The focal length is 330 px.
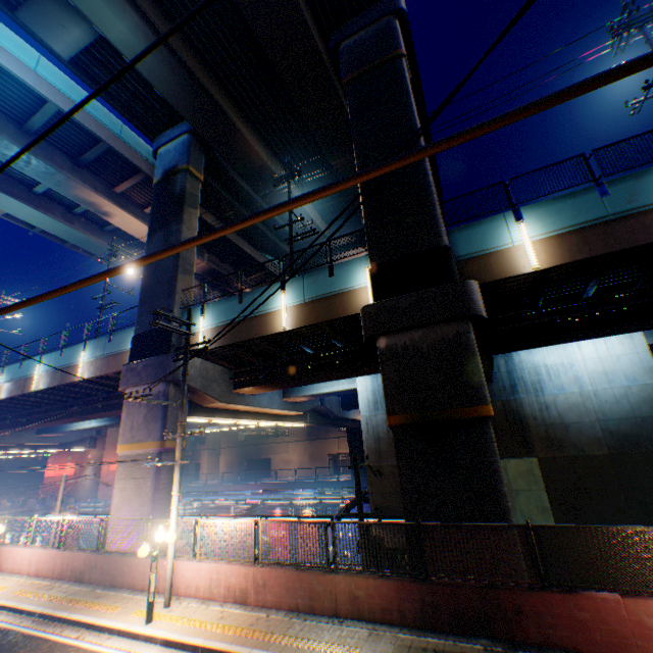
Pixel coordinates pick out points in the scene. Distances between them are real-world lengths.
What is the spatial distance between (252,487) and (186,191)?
30.7 m

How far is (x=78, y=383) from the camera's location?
69.7ft

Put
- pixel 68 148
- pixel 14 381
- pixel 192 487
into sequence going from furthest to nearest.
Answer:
pixel 192 487 > pixel 14 381 > pixel 68 148

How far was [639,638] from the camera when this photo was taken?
6.27m

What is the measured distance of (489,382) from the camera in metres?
18.4

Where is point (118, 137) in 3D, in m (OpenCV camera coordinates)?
(-14.58, -13.29, 22.92)

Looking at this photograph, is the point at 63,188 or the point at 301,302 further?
the point at 63,188

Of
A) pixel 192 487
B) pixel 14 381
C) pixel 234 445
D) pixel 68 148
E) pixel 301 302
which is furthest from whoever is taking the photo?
pixel 234 445

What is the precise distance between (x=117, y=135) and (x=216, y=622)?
92.4 ft

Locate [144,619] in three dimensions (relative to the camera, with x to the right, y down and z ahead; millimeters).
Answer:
(-5203, 8381, 9328)

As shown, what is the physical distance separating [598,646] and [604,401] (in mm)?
13089

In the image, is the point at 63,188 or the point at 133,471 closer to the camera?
the point at 133,471

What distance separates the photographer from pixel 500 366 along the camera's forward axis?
18.6m

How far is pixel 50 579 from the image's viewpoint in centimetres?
1330

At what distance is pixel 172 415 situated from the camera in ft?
52.1

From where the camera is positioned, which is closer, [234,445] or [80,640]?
[80,640]

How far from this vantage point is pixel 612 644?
6395 millimetres

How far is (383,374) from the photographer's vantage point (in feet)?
38.1

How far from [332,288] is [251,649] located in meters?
11.6

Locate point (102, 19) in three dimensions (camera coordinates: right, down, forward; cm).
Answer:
(-1078, -1475, 1571)

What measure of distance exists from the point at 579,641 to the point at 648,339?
15554 mm

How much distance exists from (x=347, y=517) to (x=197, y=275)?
31.5 m

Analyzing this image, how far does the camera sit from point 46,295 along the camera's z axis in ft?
5.60
